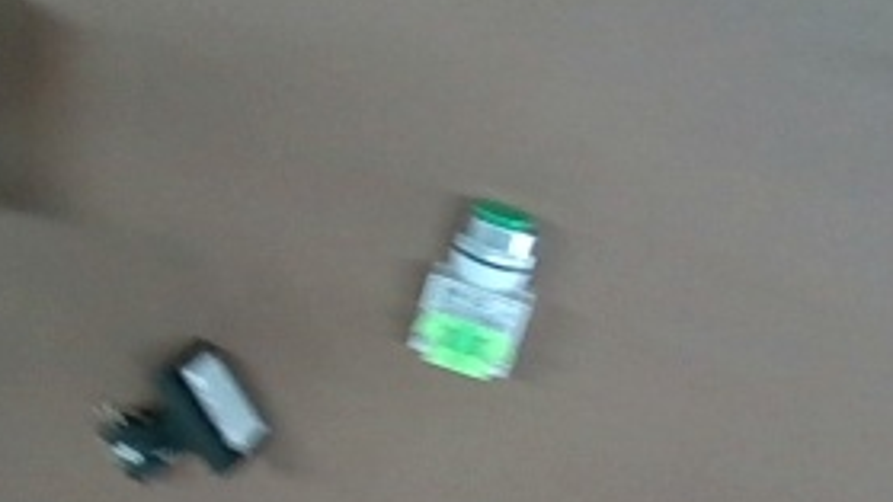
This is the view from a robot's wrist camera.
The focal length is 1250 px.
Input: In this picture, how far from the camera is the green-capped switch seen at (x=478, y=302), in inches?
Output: It's about 18.6 in away.
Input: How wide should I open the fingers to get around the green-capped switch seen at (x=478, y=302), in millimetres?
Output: Roughly 41 mm.
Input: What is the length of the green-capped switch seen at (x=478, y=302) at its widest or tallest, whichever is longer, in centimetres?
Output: It comes to about 6.5 cm.
